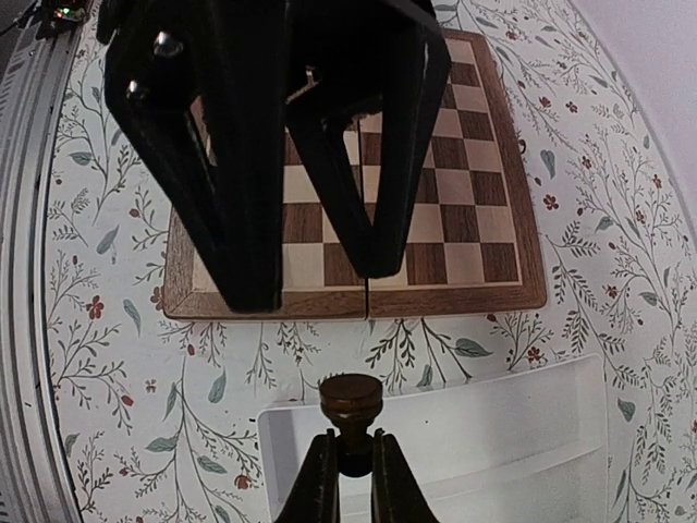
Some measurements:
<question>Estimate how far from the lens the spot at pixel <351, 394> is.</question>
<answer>8 cm</answer>
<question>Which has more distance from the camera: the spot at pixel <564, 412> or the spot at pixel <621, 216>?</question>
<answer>the spot at pixel <621, 216></answer>
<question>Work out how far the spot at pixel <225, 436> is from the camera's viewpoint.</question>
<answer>24 cm</answer>
